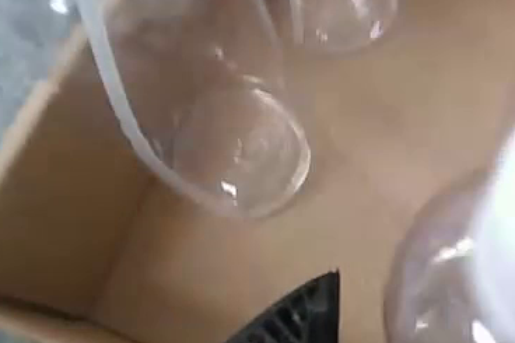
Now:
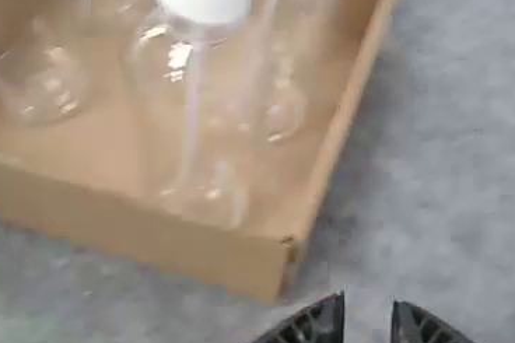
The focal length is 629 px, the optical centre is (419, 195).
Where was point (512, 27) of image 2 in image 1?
out of view
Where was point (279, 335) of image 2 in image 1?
on the gripper
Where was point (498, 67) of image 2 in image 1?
out of view
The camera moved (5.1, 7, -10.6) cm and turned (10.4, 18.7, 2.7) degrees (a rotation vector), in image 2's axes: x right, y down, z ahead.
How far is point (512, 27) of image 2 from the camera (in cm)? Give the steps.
In image 1: out of view, so can't triangulate
Depth ≈ 41.2 cm
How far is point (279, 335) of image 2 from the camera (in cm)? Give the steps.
In image 1: it moves with the camera, so can't triangulate
Depth ≈ 11.3 cm
